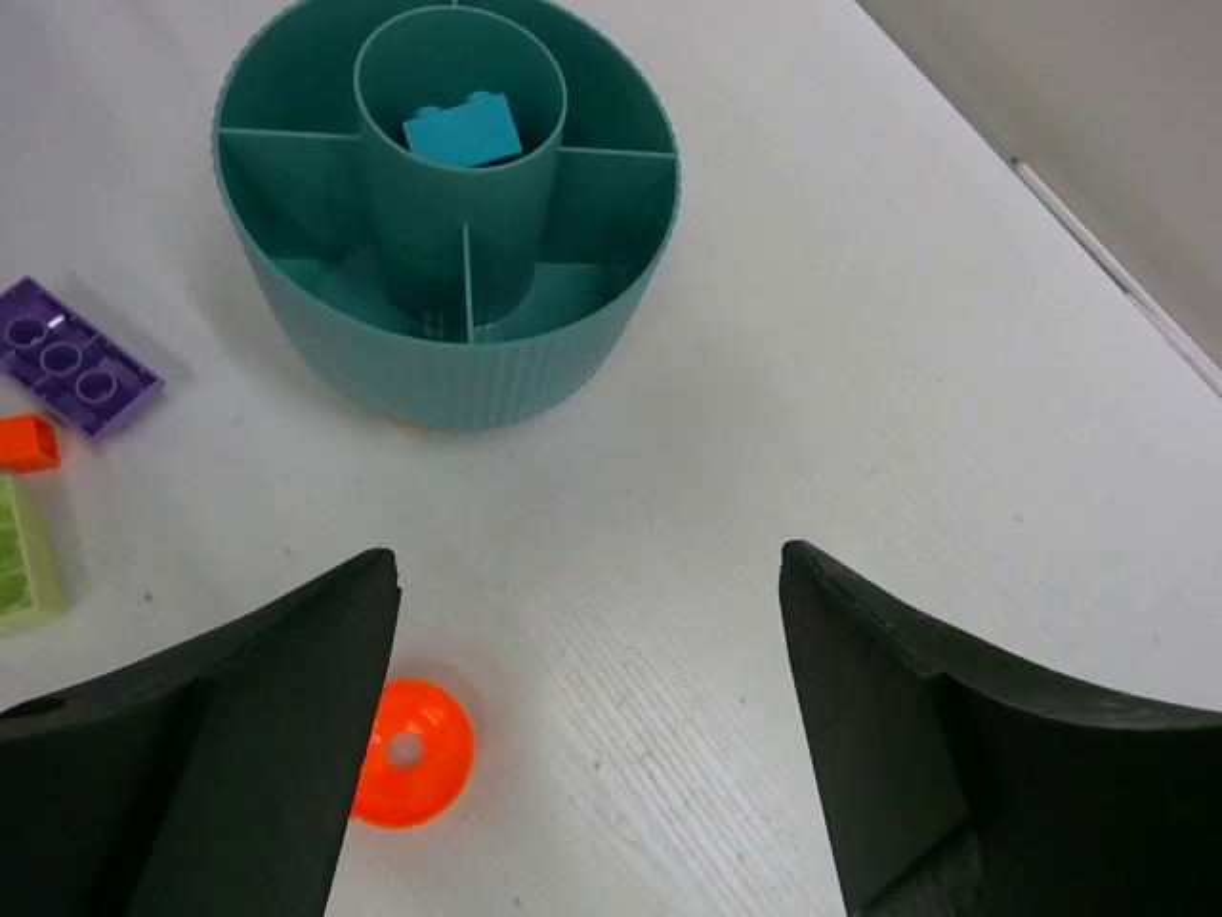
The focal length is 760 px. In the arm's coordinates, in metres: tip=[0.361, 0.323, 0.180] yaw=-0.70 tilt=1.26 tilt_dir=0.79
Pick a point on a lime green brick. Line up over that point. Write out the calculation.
Lime green brick: pixel (31, 600)
Where the gripper would land: (510, 661)
Offset right in the image ≈ -0.157 m
Offset up in the image ≈ 0.012 m
Image right, in the arm's axes = (cos(yaw), sin(yaw)) = (cos(-0.70), sin(-0.70)) = (0.765, -0.644)
Image up, in the arm's axes = (-sin(yaw), cos(yaw)) = (0.644, 0.765)
Move = offset right × image right + offset up × image up = -0.157 × (0.765, -0.644) + 0.012 × (0.644, 0.765) = (-0.112, 0.110) m
Goal = tip + move = (0.361, 0.323) + (-0.112, 0.110) = (0.249, 0.433) m
Distance to move = √((-0.112)² + 0.110²) = 0.157 m
Lined up before moving (within 0.02 m)? 0.157 ≥ 0.02, so no
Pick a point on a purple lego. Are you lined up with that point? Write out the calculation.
Purple lego: pixel (90, 383)
Where the gripper would land: (510, 661)
Offset right in the image ≈ -0.157 m
Offset up in the image ≈ 0.090 m
Image right, in the arm's axes = (cos(yaw), sin(yaw)) = (cos(-0.70), sin(-0.70)) = (0.765, -0.644)
Image up, in the arm's axes = (-sin(yaw), cos(yaw)) = (0.644, 0.765)
Move = offset right × image right + offset up × image up = -0.157 × (0.765, -0.644) + 0.090 × (0.644, 0.765) = (-0.062, 0.170) m
Goal = tip + move = (0.361, 0.323) + (-0.062, 0.170) = (0.299, 0.493) m
Distance to move = √((-0.062)² + 0.170²) = 0.181 m
Lined up (within 0.02 m)? 0.181 ≥ 0.02, so no
